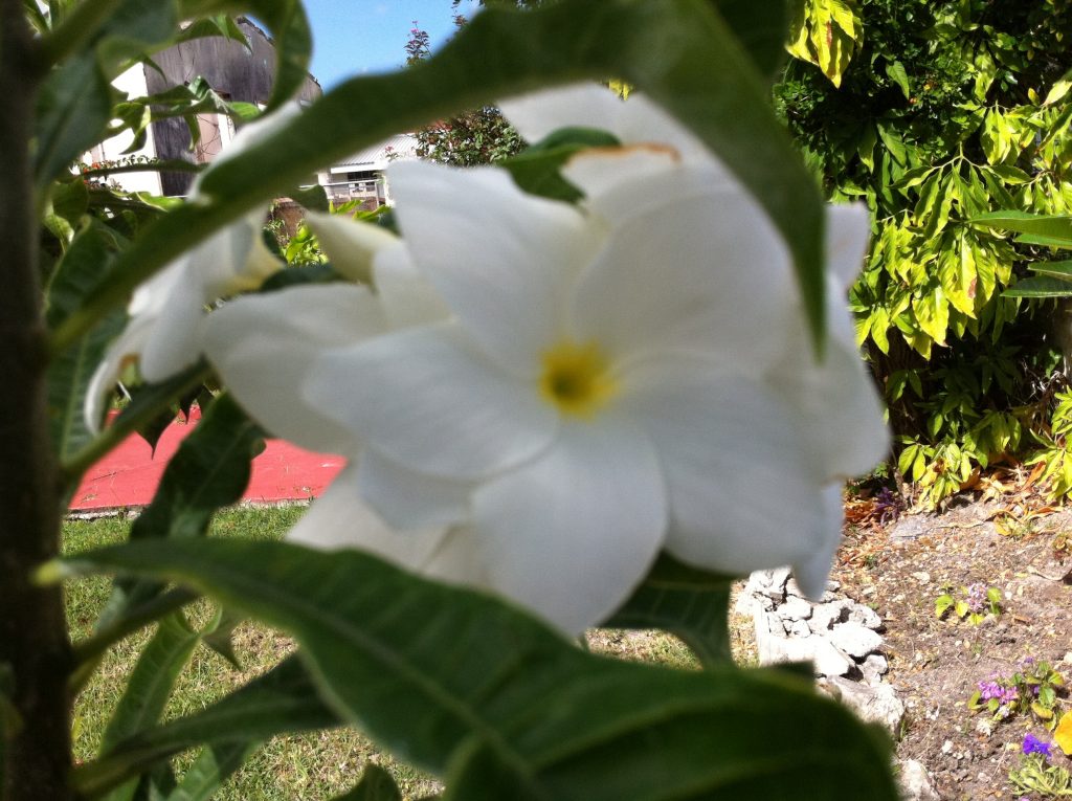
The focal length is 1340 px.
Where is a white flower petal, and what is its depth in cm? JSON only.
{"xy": [433, 402], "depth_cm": 34.8}
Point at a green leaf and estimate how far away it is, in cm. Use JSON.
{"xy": [193, 489], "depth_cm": 40.6}
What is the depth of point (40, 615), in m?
0.38
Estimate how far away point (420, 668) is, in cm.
33.3
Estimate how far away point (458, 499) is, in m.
0.35
